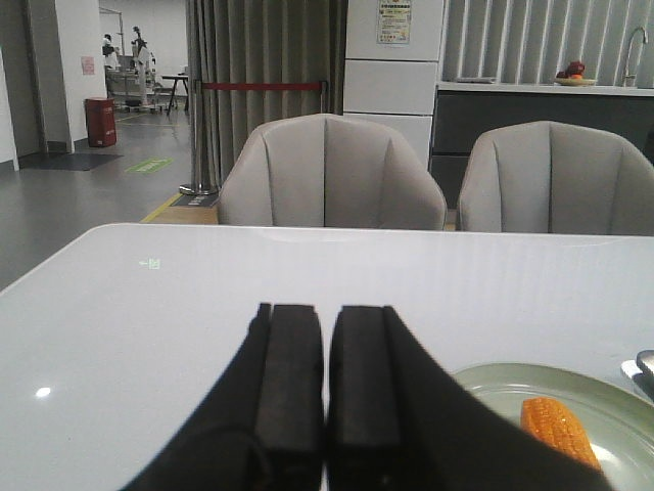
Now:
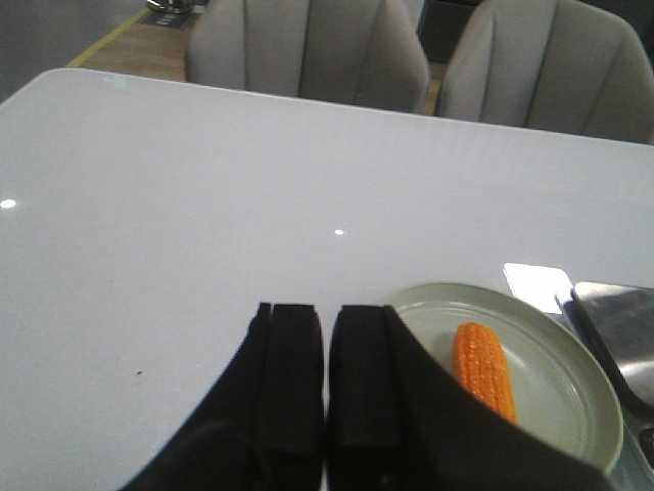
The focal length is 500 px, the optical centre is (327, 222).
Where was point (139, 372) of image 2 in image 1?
hidden
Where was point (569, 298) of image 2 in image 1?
[638, 370]
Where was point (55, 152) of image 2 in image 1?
[99, 291]
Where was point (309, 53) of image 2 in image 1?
[329, 195]
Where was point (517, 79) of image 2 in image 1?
[530, 196]
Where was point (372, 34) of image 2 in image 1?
[385, 171]
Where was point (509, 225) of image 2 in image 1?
[554, 314]
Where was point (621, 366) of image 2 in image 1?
out of view
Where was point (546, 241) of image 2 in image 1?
[597, 326]
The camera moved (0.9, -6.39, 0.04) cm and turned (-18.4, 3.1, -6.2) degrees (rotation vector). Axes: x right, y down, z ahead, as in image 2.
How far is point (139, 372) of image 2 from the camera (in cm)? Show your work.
Same point in image 1: hidden, so can't triangulate
Depth ≈ 37.6 cm
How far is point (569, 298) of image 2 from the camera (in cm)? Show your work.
Same point in image 1: (638, 370)
Lens distortion: small
Without the rotation = (638, 370) rotated by (18.4, -3.1, 6.2) degrees = (580, 232)
Parallax in y = 232 - 298 = -66 px
Pixels from centre = 232 - 222 = 10 px
Depth = (focal length · move down - pixels from centre · move ahead) / parallax = (500 · (-6.39) - 10 · 0.04) / (-66) = (-3195 - 0.4) / (-66) = -3195.4 / (-66) = 48.4 cm
